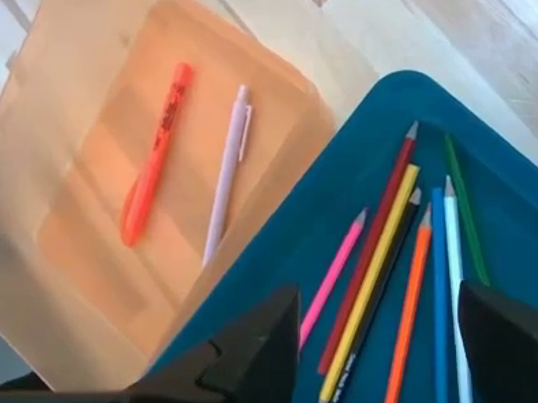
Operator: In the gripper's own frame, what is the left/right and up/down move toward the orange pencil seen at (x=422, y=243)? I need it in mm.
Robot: right by 41mm, then down by 50mm
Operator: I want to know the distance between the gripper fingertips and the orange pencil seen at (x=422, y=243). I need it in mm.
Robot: 161mm
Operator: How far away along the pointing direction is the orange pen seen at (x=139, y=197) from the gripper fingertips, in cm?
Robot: 21.8cm
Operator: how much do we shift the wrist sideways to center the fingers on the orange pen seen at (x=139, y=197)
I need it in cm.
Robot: left by 15.7cm
